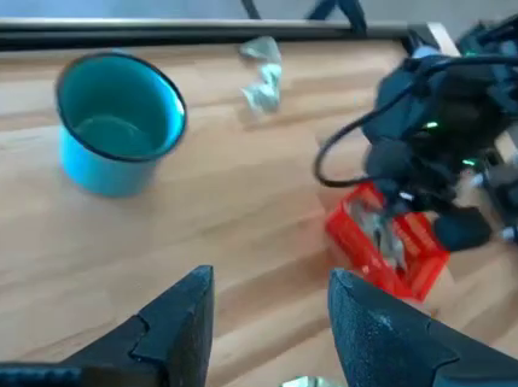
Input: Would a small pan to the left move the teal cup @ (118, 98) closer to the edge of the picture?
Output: no
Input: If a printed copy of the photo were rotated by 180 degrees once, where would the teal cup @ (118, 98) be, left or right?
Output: right
